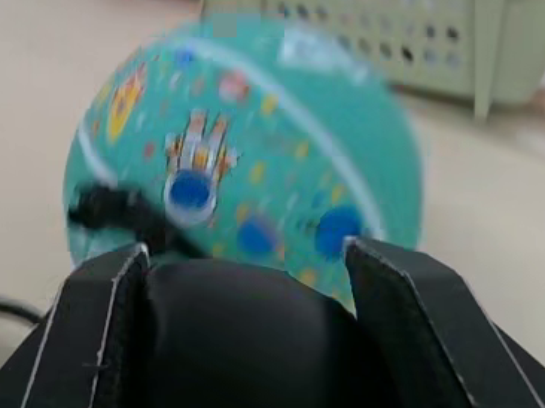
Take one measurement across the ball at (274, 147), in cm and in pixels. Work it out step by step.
True size ≈ 14.7 cm
Opposite edges: (103, 87), (420, 198)
Size in pixels = sqrt((420 - 103)^2 + (198 - 87)^2) = 336 px
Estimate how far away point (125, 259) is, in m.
0.085
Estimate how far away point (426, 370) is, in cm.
6.5
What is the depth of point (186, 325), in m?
0.075
